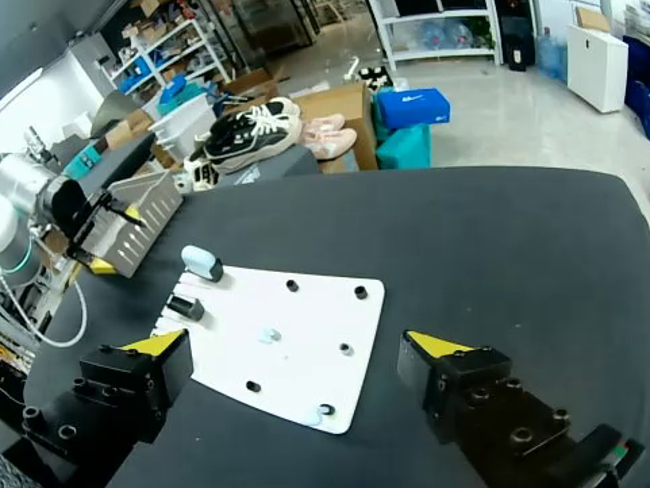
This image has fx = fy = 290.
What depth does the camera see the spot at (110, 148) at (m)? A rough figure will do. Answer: 1.89 m.
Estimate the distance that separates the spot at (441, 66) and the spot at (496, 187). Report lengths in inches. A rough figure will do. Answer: approx 108 in
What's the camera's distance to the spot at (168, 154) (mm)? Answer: Somewhere near 1689 mm.
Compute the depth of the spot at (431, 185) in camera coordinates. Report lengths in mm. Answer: Looks like 361 mm.
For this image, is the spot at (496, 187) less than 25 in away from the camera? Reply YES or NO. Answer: YES
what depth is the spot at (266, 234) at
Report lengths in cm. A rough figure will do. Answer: I'd say 41 cm.
